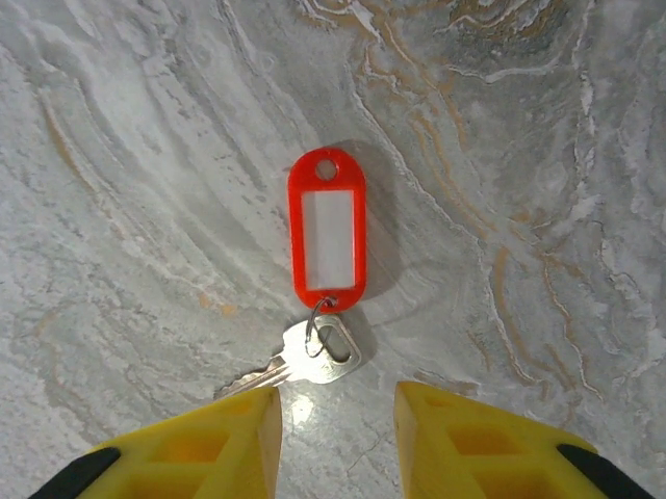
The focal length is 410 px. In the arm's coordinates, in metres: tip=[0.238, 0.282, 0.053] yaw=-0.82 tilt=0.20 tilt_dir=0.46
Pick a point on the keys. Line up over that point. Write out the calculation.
Keys: at (328, 239)
Going straight down, the gripper lands at: (331, 332)
Offset right in the image ≈ 0.000 m
Offset up in the image ≈ 0.030 m
Image right, in the arm's axes = (cos(yaw), sin(yaw)) = (cos(-0.82), sin(-0.82)) = (0.682, -0.731)
Image up, in the arm's axes = (-sin(yaw), cos(yaw)) = (0.731, 0.682)
Move = offset right * image right + offset up * image up = 0.000 * (0.682, -0.731) + 0.030 * (0.731, 0.682) = (0.022, 0.020) m
Target = tip + move = (0.238, 0.282) + (0.022, 0.020) = (0.260, 0.302) m
Distance to move = sqrt(0.022^2 + 0.020^2) = 0.030 m
Lined up before moving (within 0.02 m)? 0.030 >= 0.02, so no
